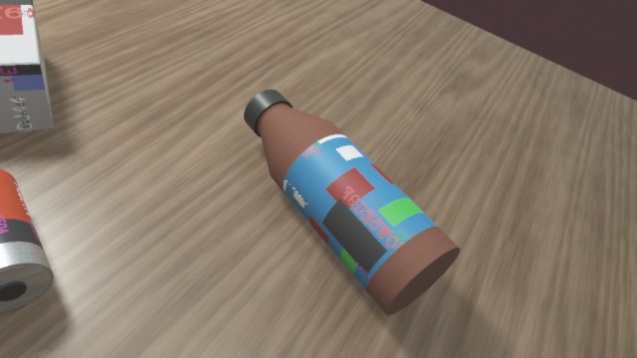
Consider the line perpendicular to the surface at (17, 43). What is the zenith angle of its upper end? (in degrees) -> 0
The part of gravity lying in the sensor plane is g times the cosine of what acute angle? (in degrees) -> 43
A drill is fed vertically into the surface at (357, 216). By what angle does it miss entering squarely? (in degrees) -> 45
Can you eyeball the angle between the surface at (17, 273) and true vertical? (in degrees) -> 0
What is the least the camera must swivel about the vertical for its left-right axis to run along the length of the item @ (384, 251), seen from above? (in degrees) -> 52
